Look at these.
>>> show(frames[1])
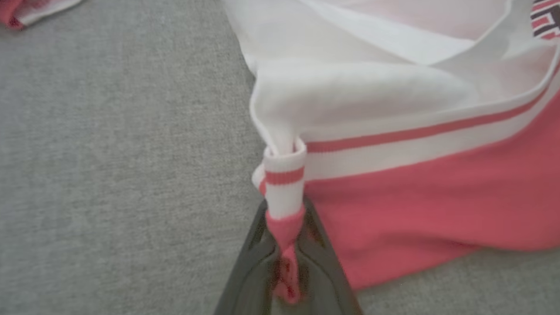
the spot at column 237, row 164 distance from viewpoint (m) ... 0.107
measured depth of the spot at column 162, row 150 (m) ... 0.107
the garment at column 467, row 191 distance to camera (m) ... 0.101
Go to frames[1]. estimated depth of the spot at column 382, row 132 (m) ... 0.103
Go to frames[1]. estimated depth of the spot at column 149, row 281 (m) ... 0.086
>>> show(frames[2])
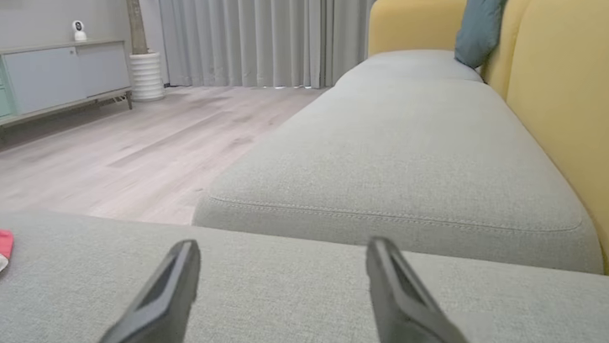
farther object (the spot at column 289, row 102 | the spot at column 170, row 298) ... spot at column 289, row 102
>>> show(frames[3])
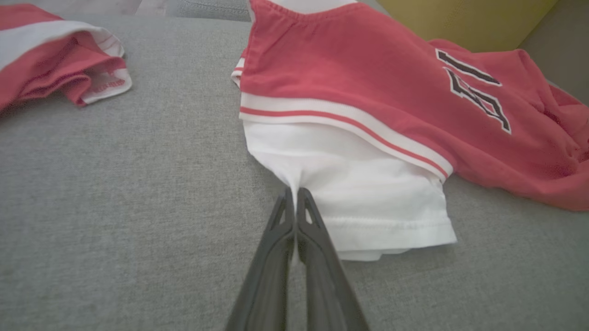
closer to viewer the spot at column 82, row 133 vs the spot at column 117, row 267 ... spot at column 117, row 267
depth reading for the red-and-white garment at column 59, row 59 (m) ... 0.147
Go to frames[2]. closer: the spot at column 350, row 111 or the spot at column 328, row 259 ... spot at column 328, row 259
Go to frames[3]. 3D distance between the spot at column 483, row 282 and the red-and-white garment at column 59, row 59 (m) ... 0.321
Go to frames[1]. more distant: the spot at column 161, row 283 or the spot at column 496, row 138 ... spot at column 496, row 138
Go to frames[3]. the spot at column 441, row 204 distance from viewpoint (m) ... 0.140
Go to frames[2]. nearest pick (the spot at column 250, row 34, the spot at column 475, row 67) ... spot at column 475, row 67
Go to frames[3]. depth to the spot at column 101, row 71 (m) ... 0.157
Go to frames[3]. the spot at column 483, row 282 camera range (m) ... 0.137
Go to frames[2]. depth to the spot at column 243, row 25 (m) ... 3.857
